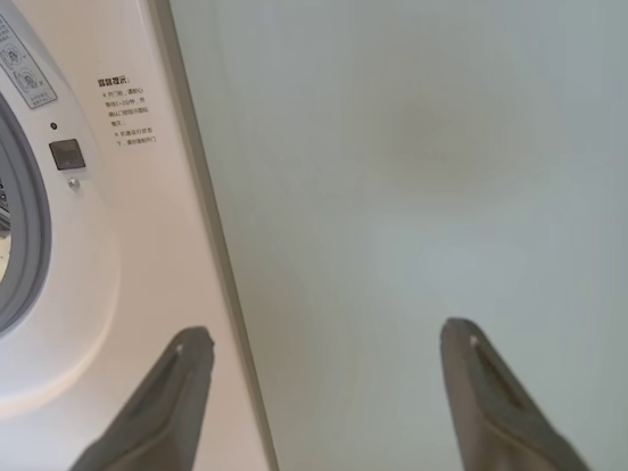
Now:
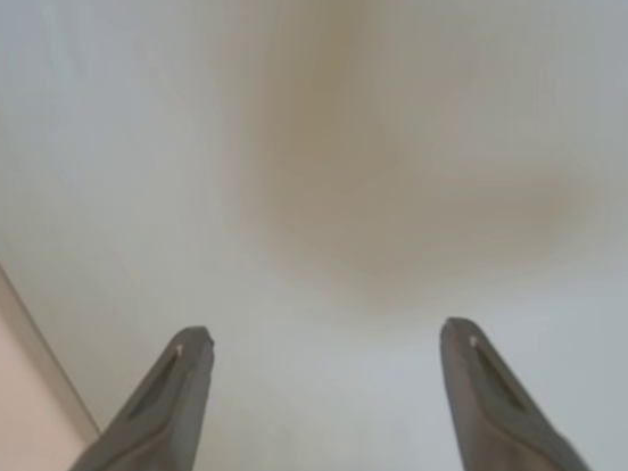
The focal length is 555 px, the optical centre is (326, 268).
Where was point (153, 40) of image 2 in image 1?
[311, 69]
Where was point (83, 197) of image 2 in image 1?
[261, 140]
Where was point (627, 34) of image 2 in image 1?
[527, 85]
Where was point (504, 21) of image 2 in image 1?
[470, 74]
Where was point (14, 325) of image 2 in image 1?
[206, 208]
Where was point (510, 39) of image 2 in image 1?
[473, 83]
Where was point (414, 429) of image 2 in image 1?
[413, 296]
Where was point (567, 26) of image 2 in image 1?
[499, 79]
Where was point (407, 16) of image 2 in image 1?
[427, 69]
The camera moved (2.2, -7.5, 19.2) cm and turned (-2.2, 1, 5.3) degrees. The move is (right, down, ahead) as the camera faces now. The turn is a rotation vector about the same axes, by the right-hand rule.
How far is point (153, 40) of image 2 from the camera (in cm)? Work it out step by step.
Match in image 1: (311, 69)
Lens distortion: small
Corrected for the turn = (311, 69) rotated by (2.2, -1, -5.3) degrees = (281, 47)
Shift in x = 281 - 153 = 128 px
Pixels from centre = 281 - 326 = -45 px
Depth = (focal length * move right - pixels from centre * move ahead) / shift = (555 * 2.2 - (-45) * 19.2) / 128 = (1221 - (-864)) / 128 = 2085 / 128 = 16.3 cm
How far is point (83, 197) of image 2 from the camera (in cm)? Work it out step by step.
Match in image 1: (261, 140)
Lens distortion: small
Corrected for the turn = (261, 140) rotated by (2.2, -1, -5.3) degrees = (238, 124)
Shift in x = 238 - 83 = 155 px
Pixels from centre = 238 - 326 = -88 px
Depth = (focal length * move right - pixels from centre * move ahead) / shift = (555 * 2.2 - (-88) * 19.2) / 155 = (1221 - (-1689.6)) / 155 = 2910.6 / 155 = 18.8 cm
